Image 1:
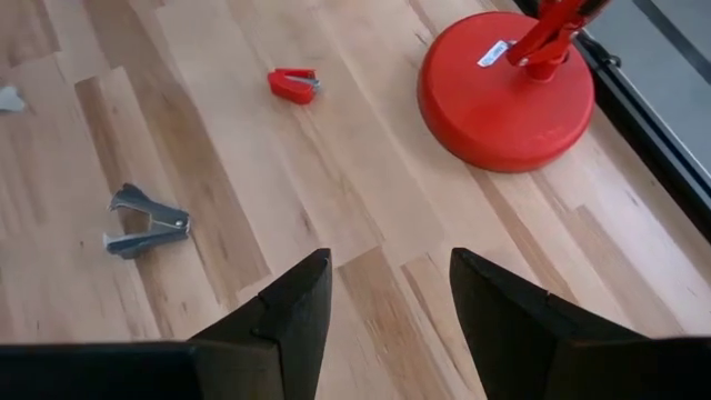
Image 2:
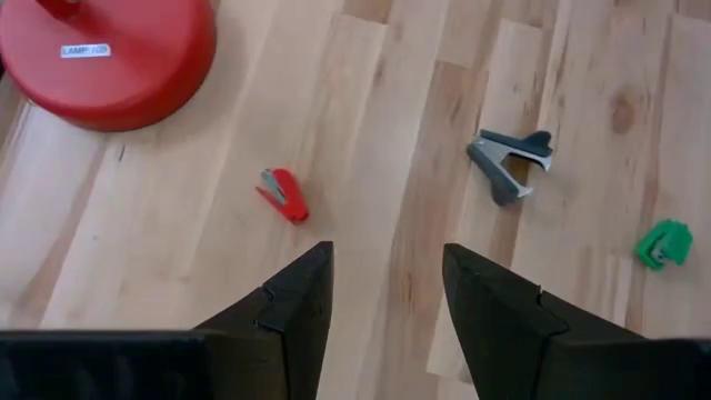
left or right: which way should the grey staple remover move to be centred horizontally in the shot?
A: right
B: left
B: left
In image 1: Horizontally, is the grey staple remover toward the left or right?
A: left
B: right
A: left
